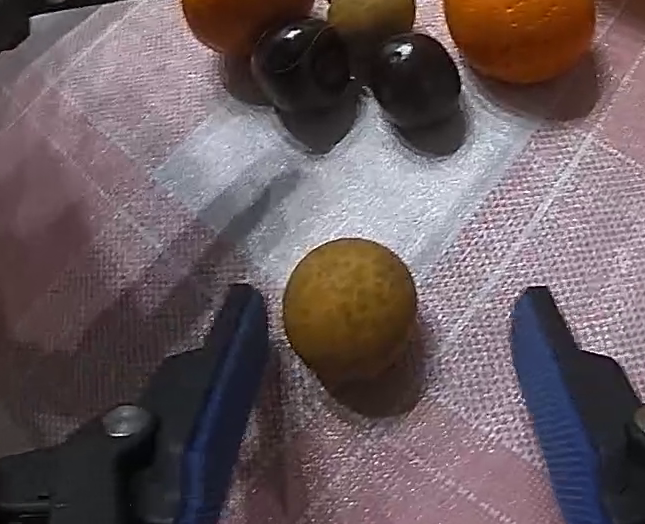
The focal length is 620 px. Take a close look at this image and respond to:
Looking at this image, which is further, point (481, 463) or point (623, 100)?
point (623, 100)

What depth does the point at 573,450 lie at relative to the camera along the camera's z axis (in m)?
0.082

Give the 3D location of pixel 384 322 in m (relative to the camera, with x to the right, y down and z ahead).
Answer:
(0.011, 0.011, 0.111)

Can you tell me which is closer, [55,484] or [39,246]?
[55,484]

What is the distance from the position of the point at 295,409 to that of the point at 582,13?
11.2cm

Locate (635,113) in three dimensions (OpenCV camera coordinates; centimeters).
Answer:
(8.0, -3.6, 14.0)

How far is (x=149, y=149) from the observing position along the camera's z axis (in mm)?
164

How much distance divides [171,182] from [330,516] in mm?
92

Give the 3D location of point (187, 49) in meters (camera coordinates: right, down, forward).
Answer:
(-0.043, -0.064, 0.177)

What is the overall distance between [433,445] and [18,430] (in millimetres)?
100

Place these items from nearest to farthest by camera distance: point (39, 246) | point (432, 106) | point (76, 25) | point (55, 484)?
point (55, 484) < point (432, 106) < point (39, 246) < point (76, 25)

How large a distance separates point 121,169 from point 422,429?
0.104 meters

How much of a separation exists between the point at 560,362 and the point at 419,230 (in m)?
0.054

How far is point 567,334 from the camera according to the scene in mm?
100

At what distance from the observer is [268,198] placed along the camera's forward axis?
0.493ft

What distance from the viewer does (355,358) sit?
11.1 centimetres

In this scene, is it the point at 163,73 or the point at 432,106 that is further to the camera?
the point at 163,73

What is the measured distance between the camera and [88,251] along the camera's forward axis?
0.506 ft

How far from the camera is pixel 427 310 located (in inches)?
5.19

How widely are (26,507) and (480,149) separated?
0.124m

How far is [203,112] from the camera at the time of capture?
165 millimetres

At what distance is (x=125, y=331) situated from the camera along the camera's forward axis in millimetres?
143

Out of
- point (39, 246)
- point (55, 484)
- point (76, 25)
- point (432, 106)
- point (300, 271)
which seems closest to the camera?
point (55, 484)
